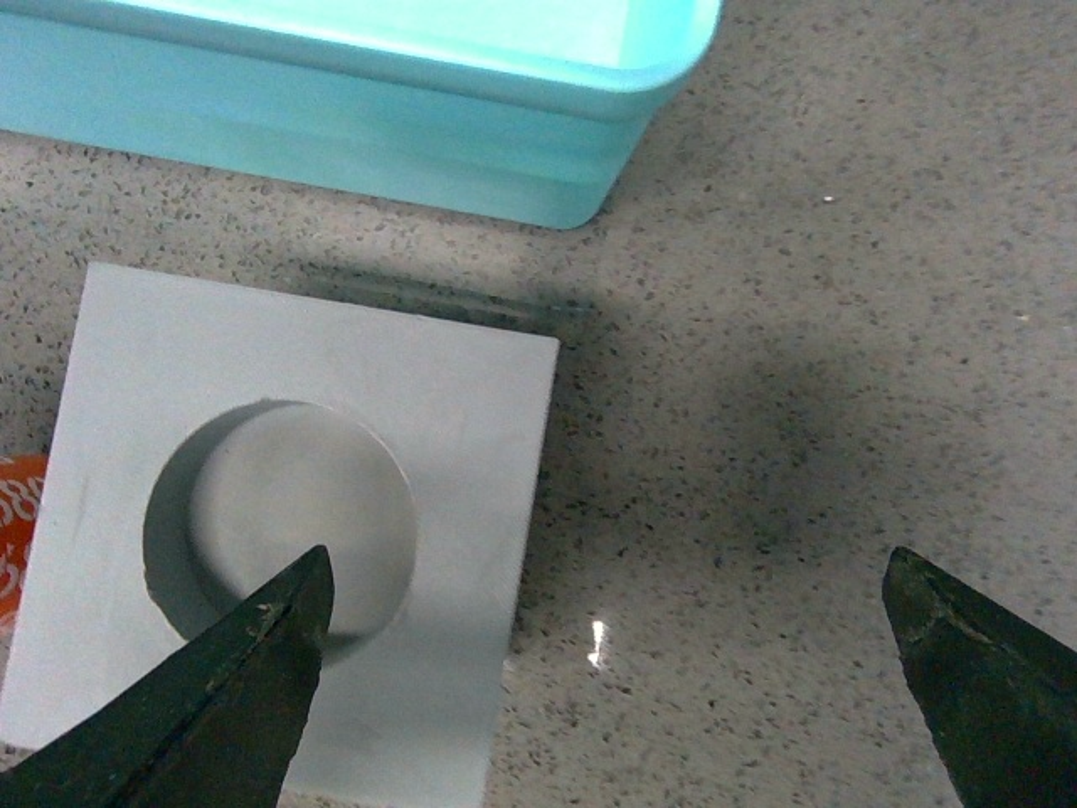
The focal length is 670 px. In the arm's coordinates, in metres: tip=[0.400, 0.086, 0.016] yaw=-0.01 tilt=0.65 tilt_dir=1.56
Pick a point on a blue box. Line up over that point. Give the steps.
Blue box: at (495, 108)
Where the gripper would land: (562, 529)
Error right in the image ≈ -0.017 m
Error up in the image ≈ 0.077 m
Image right, in the arm's axes = (cos(yaw), sin(yaw)) = (cos(-0.01), sin(-0.01)) = (1.000, -0.010)
Image up, in the arm's axes = (-sin(yaw), cos(yaw)) = (0.010, 1.000)
Move = error right × image right + error up × image up = -0.017 × (1.000, -0.010) + 0.077 × (0.010, 1.000) = (-0.016, 0.077) m
New position = tip + move = (0.400, 0.086) + (-0.016, 0.077) = (0.384, 0.163) m
Distance to move = √((-0.016)² + 0.077²) = 0.079 m
Lined up before the move (within 0.02 m)? 0.079 ≥ 0.02, so no
